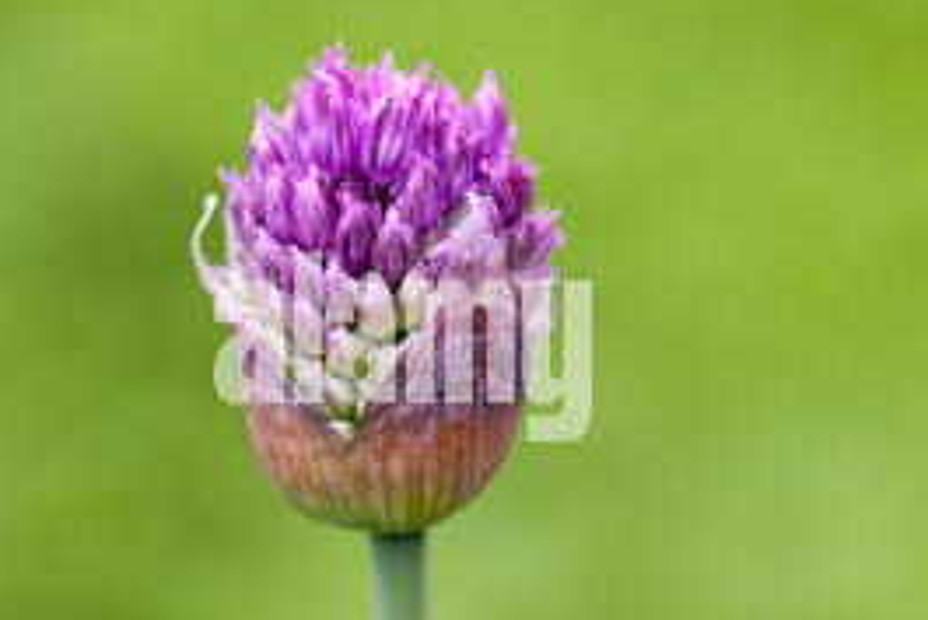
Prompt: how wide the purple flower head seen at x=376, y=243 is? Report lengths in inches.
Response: About 1.7 inches, judging by the image.

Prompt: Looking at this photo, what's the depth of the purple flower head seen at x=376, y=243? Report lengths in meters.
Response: Around 0.451 meters.

